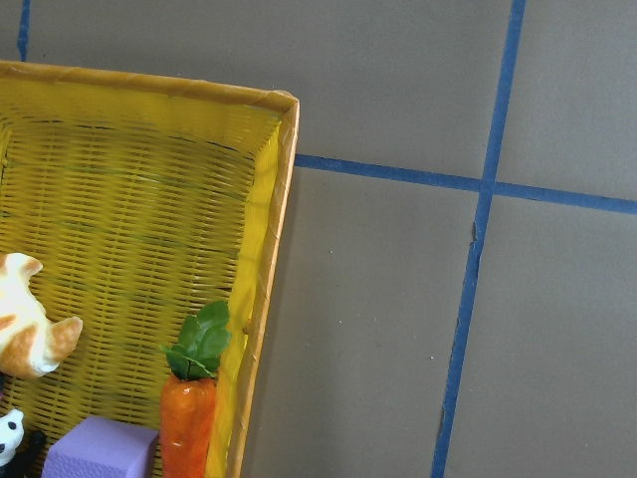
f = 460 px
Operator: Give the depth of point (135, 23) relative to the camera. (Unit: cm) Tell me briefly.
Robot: The range from the camera to point (135, 23) is 38.2 cm.
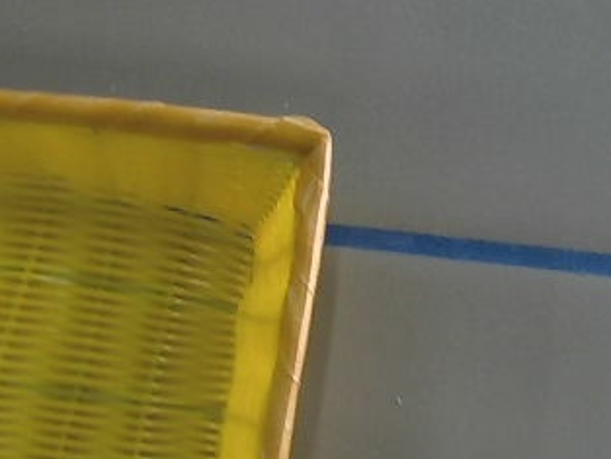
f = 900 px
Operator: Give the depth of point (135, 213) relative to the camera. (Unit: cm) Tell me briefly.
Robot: The range from the camera to point (135, 213) is 40.6 cm.
